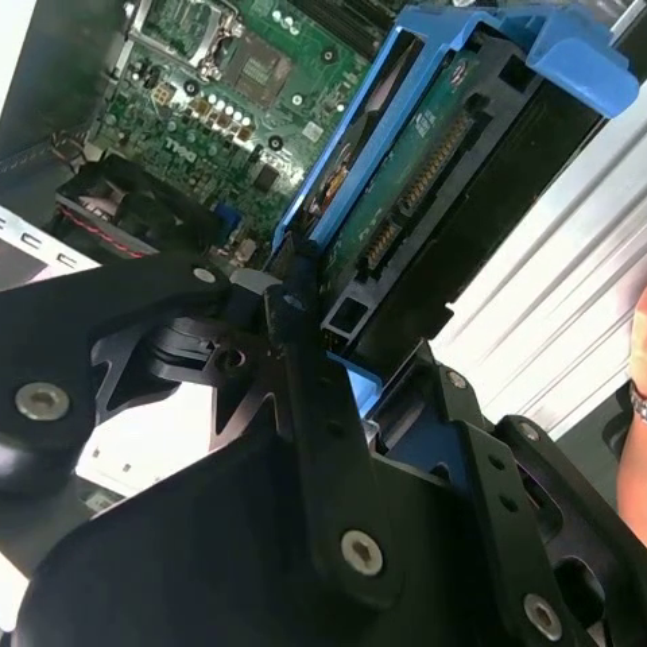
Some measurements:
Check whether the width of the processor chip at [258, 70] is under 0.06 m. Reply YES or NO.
YES.
